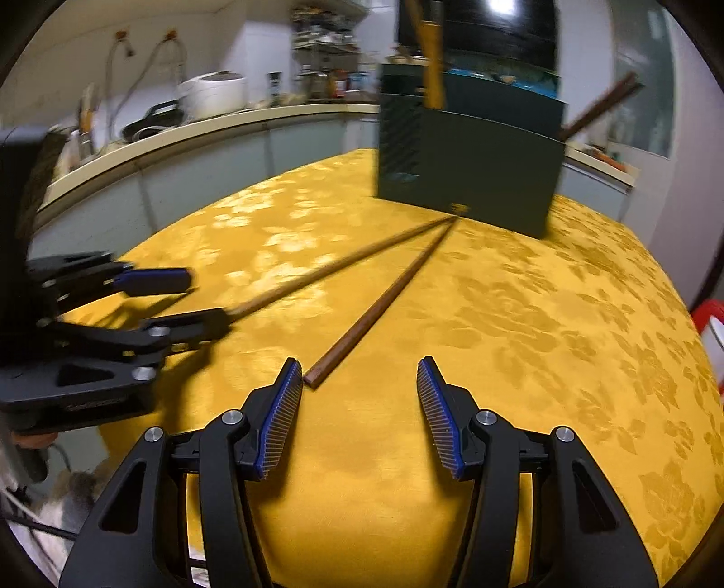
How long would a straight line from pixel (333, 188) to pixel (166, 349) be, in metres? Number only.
0.300
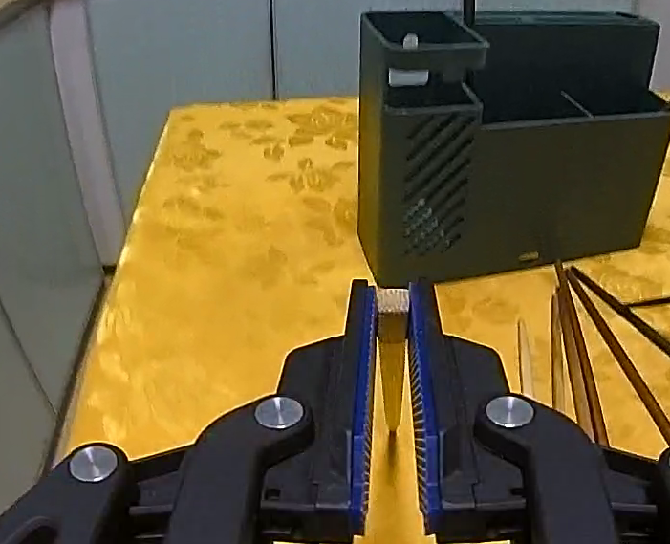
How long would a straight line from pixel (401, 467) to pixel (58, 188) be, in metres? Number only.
1.041
